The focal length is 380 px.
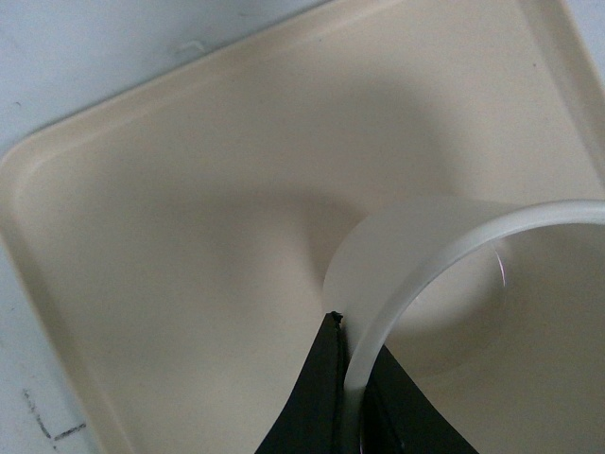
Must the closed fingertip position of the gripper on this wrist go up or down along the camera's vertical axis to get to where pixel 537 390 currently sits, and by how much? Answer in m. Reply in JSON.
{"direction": "down", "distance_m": 0.036}

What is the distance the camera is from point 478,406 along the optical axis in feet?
0.48

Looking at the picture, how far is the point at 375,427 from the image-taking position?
0.07 m

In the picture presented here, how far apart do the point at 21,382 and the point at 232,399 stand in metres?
0.11

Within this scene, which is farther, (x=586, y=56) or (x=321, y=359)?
(x=586, y=56)

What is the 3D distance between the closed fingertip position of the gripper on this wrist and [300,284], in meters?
0.09

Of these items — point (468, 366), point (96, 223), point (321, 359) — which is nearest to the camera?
point (321, 359)

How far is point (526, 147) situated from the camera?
0.647 ft

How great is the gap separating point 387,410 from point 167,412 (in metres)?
0.16

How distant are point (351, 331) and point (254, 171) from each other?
122 millimetres

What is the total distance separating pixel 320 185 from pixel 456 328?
3.71 inches

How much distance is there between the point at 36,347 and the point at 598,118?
0.31 m

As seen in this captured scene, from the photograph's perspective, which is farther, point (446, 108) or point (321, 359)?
point (446, 108)

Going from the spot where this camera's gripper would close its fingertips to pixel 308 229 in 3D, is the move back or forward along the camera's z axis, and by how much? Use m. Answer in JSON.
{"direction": "forward", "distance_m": 0.091}

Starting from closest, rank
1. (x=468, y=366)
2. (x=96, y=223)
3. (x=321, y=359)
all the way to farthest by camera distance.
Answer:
(x=321, y=359) → (x=468, y=366) → (x=96, y=223)

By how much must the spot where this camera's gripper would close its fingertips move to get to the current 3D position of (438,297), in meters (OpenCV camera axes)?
(0.054, 0.009, 0.073)

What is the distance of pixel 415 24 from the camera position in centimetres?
19.6

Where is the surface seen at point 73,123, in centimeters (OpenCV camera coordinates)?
(-11.2, -5.3, 18.2)

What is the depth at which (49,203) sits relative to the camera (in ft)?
0.61

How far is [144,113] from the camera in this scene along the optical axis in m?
0.19

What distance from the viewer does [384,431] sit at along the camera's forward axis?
6.6 cm

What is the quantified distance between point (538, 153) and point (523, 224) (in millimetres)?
157

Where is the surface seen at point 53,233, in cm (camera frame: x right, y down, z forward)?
(-12.4, 0.0, 18.7)

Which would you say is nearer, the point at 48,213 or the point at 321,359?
the point at 321,359

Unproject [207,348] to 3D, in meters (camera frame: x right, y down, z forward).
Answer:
(-0.048, 0.058, 0.190)

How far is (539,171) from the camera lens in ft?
0.65

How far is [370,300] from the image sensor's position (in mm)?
83
